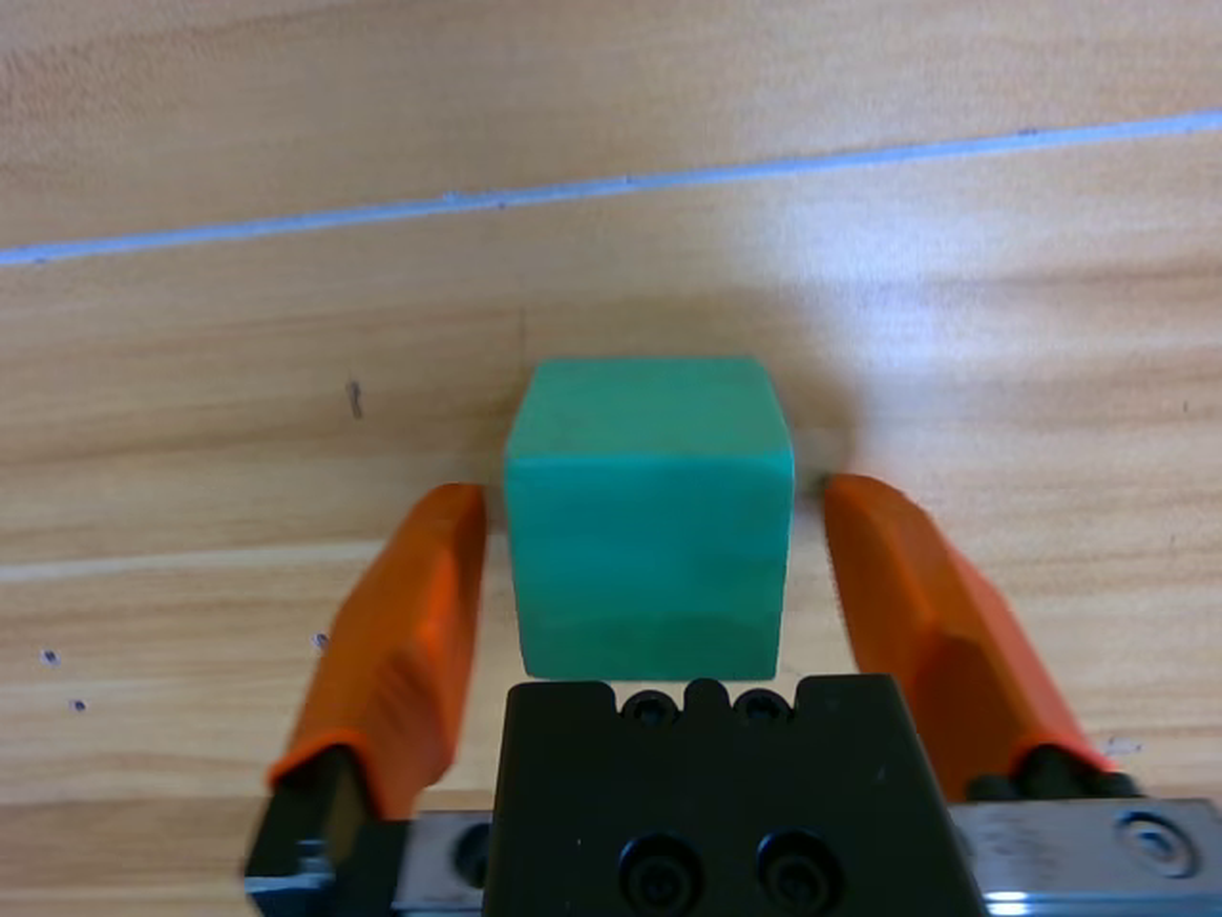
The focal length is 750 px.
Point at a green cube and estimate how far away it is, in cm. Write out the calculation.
Location: (646, 467)
Edges: (510, 518), (791, 518)
Size in pixels = 791 - 510 = 281 px
Actual size ~ 3.9 cm
Distance = focal length * actual size / size in pixels = 750 * 3.9 / 281 = 10.4 cm
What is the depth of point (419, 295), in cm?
13.5
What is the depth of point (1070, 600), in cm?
15.8
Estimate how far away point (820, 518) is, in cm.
15.2
